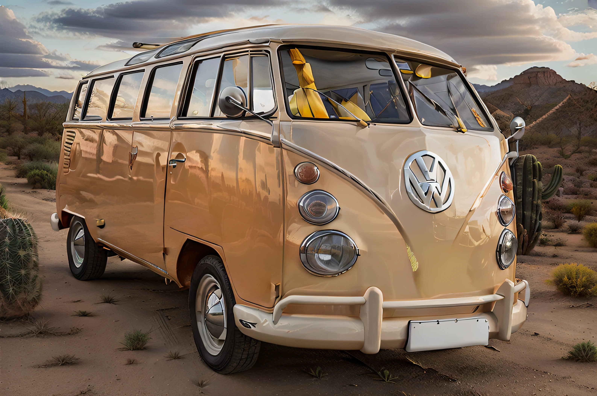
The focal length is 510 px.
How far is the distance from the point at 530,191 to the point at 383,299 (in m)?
7.41

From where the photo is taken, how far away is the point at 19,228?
4.99 meters

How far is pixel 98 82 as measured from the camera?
631 centimetres

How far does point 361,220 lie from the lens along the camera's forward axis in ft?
10.2

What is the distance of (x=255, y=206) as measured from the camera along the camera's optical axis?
10.9ft

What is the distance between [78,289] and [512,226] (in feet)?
16.3

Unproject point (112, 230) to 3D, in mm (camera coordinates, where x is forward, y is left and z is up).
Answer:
(5531, 2032, -357)

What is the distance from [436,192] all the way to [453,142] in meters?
0.47

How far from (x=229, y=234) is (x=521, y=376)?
2662 mm

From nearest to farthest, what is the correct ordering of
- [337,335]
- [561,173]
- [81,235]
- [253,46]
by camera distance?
1. [337,335]
2. [253,46]
3. [81,235]
4. [561,173]

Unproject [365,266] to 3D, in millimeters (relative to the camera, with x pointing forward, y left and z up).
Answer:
(3098, -412, -423)

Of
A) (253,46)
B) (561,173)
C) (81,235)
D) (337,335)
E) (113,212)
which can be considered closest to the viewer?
(337,335)

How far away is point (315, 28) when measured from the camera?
3604 millimetres

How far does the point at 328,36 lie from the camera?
3590mm

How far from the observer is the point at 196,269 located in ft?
13.2

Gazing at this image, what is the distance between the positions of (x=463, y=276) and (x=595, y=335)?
290 centimetres

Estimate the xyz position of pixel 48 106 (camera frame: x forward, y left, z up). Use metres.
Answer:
(33.97, 16.83, 6.19)

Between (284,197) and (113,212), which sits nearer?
(284,197)

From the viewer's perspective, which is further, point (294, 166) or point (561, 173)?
point (561, 173)

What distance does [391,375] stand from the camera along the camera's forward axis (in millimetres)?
3918

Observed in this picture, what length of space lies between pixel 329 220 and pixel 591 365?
3.02 metres

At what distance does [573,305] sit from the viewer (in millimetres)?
6328

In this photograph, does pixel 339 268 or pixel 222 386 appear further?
pixel 222 386
